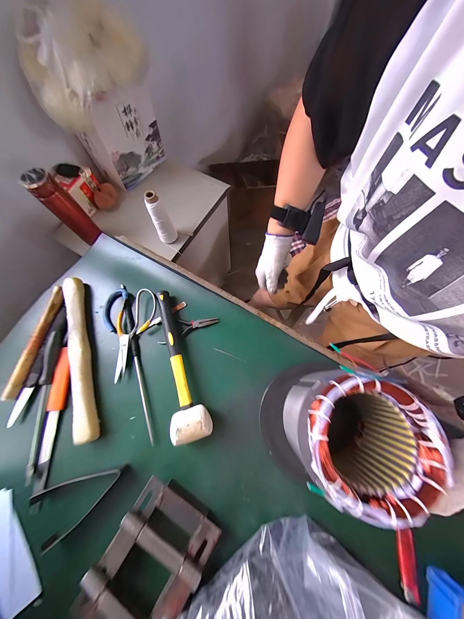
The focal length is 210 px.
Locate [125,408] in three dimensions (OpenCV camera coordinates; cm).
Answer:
(-20.4, 18.8, 40.8)

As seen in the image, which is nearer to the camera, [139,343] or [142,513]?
[142,513]

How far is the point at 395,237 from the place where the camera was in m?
0.182

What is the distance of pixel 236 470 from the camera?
0.378 m

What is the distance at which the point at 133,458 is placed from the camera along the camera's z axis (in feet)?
1.245

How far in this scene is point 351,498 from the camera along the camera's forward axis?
21.5cm

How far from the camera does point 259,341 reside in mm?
439

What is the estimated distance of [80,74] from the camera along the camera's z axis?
1.760ft

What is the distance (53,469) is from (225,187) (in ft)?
2.959

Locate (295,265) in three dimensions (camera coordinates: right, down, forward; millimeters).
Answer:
(171, -120, 577)

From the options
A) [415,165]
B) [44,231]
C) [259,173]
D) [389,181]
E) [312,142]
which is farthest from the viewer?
[259,173]

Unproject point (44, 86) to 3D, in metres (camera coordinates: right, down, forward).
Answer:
(-0.433, -0.514, 0.494)

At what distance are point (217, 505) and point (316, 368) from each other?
28.7 cm

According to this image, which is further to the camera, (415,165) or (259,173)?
(259,173)

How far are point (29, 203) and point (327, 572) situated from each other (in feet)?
3.722

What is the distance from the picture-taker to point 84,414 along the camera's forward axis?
1.248ft

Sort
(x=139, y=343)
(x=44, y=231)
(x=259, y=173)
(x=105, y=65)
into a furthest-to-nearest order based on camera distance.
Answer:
(x=259, y=173) → (x=44, y=231) → (x=105, y=65) → (x=139, y=343)

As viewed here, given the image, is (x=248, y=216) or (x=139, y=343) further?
(x=248, y=216)

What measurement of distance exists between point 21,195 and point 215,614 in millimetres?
1097

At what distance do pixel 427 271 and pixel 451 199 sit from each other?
0.177 feet

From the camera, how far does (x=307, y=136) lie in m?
0.299

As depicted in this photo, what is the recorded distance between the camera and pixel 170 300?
458mm

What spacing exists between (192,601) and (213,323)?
40.8 cm
